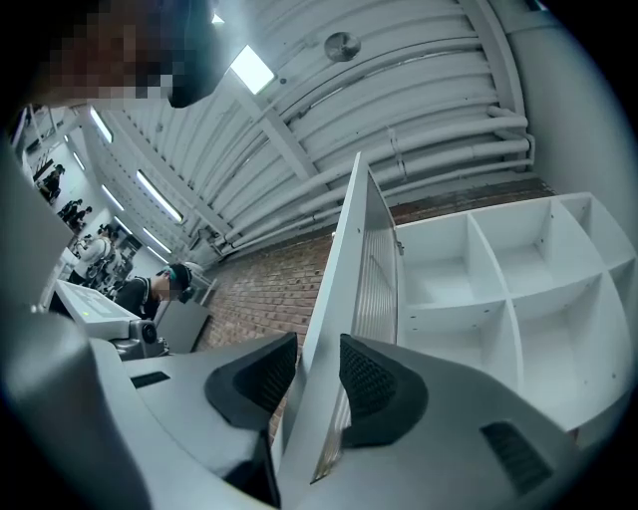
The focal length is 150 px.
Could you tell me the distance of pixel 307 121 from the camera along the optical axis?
1043mm

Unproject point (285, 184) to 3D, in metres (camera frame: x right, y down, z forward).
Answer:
(-0.382, -0.848, 1.602)

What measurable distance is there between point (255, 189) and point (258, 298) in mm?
1346

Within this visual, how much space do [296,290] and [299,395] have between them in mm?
1021

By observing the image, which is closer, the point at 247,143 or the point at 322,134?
the point at 322,134

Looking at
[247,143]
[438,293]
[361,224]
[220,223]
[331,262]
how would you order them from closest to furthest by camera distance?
[331,262] < [361,224] < [438,293] < [247,143] < [220,223]

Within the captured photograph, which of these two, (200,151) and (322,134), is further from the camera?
(200,151)

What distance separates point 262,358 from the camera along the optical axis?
6.9cm

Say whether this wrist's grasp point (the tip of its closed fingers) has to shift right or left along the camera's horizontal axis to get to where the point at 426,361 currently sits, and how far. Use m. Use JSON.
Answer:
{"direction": "right", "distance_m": 0.061}

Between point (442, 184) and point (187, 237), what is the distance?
482.4 centimetres

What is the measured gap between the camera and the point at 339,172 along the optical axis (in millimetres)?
984

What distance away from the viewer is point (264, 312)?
3.700ft

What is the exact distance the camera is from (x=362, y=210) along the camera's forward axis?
21.6cm

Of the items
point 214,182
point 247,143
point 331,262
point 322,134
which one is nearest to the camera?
point 331,262

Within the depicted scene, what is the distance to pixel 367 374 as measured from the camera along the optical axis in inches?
2.88

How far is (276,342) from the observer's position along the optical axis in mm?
88

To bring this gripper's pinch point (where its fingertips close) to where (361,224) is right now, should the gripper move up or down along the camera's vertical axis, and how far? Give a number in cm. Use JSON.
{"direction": "up", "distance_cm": 10.0}

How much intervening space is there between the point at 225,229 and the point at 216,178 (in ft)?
3.165

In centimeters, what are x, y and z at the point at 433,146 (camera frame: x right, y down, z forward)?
(94.2, -92.4, 89.3)

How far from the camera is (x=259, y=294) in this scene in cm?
133.2

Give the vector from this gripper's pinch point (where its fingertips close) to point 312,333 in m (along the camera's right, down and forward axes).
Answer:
(0.002, 0.007, 0.007)

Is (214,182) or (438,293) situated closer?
(438,293)

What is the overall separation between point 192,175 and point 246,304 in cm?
209.2

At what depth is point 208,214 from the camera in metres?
2.174

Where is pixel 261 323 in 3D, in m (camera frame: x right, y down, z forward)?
(-0.440, 0.498, 1.066)

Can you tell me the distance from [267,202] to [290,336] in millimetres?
2044

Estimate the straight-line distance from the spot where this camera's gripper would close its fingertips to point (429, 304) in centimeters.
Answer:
35.8
